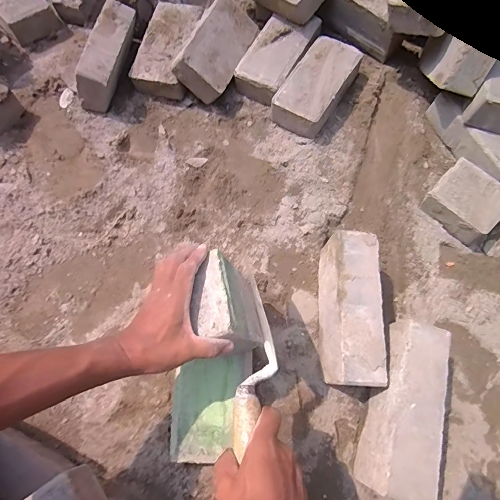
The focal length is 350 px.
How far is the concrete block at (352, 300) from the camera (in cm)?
52.9
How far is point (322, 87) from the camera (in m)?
0.70
